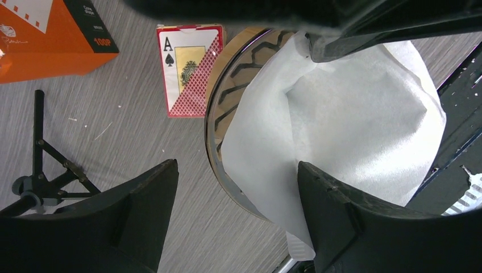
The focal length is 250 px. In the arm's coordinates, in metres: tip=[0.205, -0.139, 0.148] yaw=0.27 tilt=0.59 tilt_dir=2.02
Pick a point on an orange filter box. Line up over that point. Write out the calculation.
Orange filter box: at (55, 42)
Going straight down, the gripper lands at: (252, 118)
Gap right in the picture ≈ -0.147 m
Gap up in the picture ≈ 0.075 m
Picture right, in the arm's axes = (cos(yaw), sin(yaw)) = (cos(0.27), sin(0.27)) = (0.964, 0.267)
Picture up, in the arm's axes = (-sin(yaw), cos(yaw)) = (-0.267, 0.964)
Move = gap right × picture right + gap up × picture up = -0.147 × (0.964, 0.267) + 0.075 × (-0.267, 0.964) = (-0.162, 0.033) m
Target = tip + move = (0.205, -0.139) + (-0.162, 0.033) = (0.043, -0.106) m
Distance to move = √((-0.162)² + 0.033²) = 0.165 m
Lined up before moving (within 0.02 m)? 0.165 ≥ 0.02, so no
